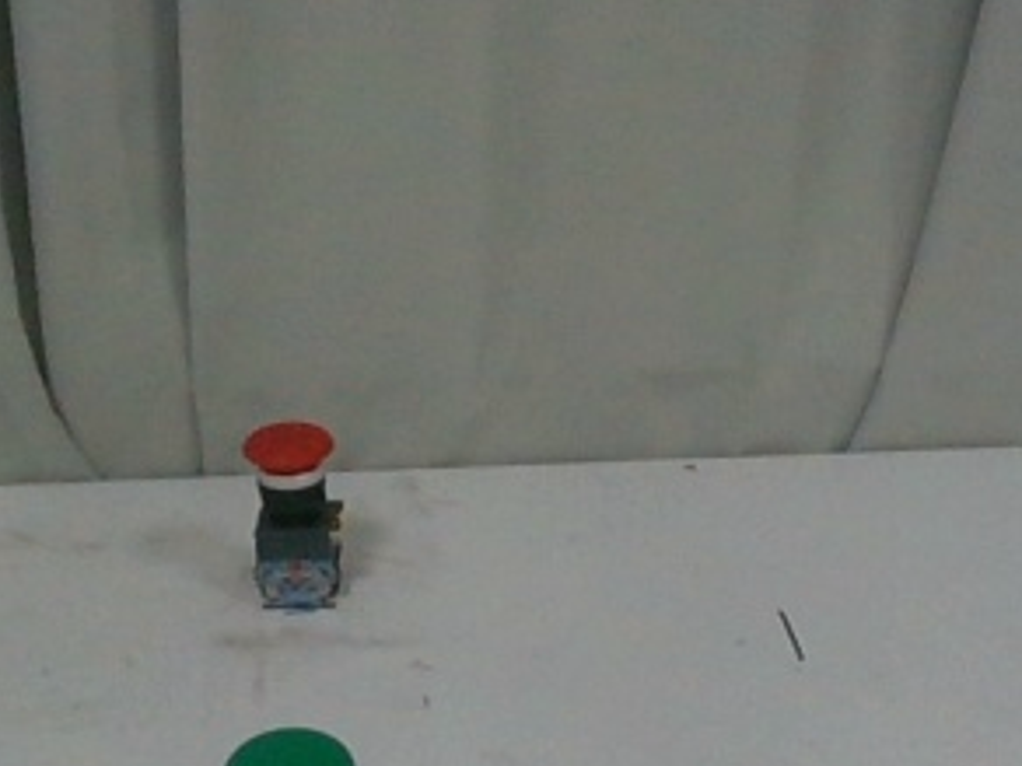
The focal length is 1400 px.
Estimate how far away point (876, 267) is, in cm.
65.2
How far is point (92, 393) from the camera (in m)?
0.68
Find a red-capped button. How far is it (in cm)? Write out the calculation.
Position in the image: (292, 445)
Opposite edges: (243, 449), (330, 449)
Size in pixels = 330 - 243 = 87 px
Actual size: about 3.6 cm
Depth = focal length * actual size / size in pixels = 1400 * 3.6 / 87 = 57.9 cm
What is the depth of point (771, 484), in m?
0.69
